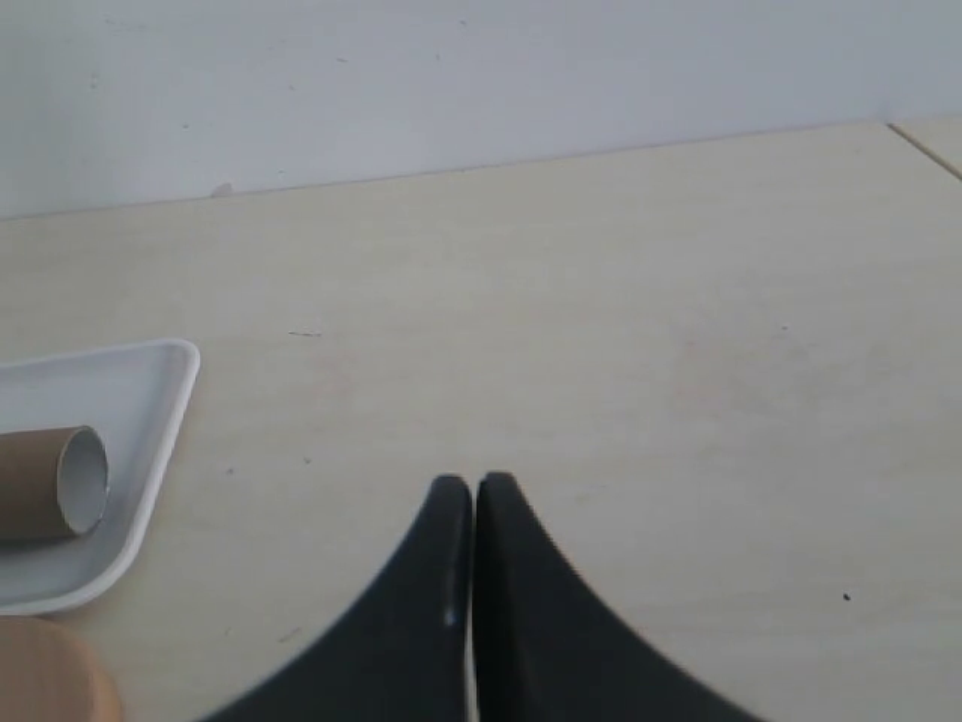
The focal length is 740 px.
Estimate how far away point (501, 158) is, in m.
0.666
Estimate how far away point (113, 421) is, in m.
0.421
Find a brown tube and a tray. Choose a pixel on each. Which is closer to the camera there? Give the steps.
Brown tube: at (51, 467), depth ~ 32.6 cm
Tray: at (128, 391), depth ~ 44.2 cm
Depths: 32.6 < 44.2
Closer to the camera: brown tube
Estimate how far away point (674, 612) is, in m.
0.290
